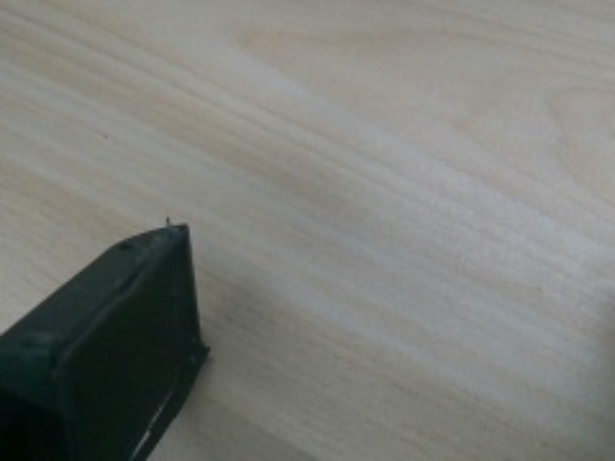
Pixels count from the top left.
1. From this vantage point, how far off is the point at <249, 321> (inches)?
4.1 inches.
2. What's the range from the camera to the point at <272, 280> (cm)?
10.8 centimetres.
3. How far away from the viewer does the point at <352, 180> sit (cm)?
11.6 centimetres.
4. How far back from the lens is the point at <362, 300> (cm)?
10.4 centimetres.
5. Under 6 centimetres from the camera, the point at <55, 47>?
No.
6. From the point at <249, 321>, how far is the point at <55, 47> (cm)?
8.8 centimetres.
